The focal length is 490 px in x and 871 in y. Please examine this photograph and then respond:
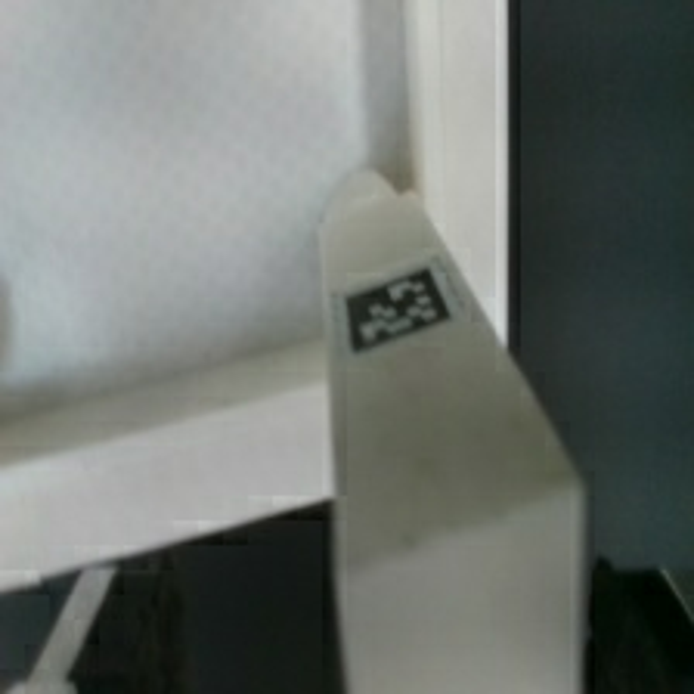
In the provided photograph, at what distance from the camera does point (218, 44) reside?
169 millimetres

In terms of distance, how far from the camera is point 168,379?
0.193 meters

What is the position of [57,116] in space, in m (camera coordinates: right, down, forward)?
(-0.101, -0.044, 0.169)

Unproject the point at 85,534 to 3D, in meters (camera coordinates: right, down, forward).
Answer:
(-0.095, 0.039, 0.175)

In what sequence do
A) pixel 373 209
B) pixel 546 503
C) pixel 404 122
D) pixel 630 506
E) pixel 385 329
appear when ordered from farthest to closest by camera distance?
pixel 630 506 > pixel 404 122 > pixel 373 209 > pixel 385 329 > pixel 546 503

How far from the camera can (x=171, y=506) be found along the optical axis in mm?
177

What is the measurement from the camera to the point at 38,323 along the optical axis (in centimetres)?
18.4

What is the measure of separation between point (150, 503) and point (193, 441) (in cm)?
2.0

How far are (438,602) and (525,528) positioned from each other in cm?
1.3

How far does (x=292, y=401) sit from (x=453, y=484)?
0.111 metres

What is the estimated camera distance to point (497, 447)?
7.3 cm

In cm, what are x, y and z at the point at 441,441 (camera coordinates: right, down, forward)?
(1.4, 0.9, 7.6)

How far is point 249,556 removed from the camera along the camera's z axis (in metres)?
0.216

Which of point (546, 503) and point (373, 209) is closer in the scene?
point (546, 503)

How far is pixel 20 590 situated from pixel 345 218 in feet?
0.554

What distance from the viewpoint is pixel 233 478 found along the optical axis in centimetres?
17.8

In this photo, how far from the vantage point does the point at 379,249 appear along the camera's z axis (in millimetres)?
135

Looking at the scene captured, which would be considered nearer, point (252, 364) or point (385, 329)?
point (385, 329)

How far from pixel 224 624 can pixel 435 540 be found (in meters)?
0.182

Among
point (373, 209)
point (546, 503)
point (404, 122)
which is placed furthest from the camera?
point (404, 122)

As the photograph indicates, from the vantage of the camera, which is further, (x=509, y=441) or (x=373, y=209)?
(x=373, y=209)

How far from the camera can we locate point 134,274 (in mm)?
183

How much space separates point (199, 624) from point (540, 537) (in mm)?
190
